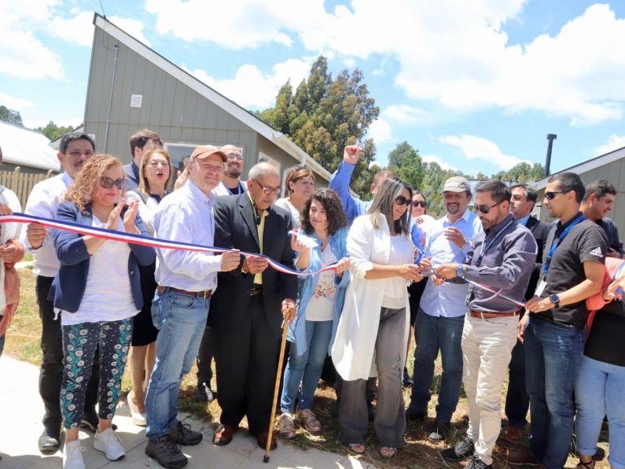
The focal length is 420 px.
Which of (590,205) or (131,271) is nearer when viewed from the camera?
(131,271)

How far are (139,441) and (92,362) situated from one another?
2.88 ft

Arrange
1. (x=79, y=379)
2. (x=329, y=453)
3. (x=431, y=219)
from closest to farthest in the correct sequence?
(x=79, y=379) < (x=329, y=453) < (x=431, y=219)

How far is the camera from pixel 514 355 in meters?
4.12

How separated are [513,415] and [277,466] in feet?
7.80

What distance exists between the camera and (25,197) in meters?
13.8

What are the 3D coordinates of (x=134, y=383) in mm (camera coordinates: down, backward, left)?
(1306, -3745, 1560)

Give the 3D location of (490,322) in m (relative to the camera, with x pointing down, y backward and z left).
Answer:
(0.69, -3.25, -1.40)

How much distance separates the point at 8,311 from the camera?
293cm

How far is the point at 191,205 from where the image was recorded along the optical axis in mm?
3103

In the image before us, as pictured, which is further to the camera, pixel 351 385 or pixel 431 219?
pixel 431 219

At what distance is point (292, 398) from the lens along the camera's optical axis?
3841 millimetres

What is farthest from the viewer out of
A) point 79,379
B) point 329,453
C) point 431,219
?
point 431,219

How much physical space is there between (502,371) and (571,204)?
55.6 inches

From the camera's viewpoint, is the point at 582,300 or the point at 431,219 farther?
the point at 431,219

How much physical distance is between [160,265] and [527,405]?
3.64 meters

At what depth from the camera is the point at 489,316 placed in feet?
10.7

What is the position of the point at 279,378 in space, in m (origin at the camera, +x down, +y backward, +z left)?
(1.14, -3.35, 0.26)

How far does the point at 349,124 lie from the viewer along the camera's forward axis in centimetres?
2941

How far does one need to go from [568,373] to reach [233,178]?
3.48 meters

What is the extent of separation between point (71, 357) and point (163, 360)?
58cm

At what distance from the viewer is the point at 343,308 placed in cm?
372

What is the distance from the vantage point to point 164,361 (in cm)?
308
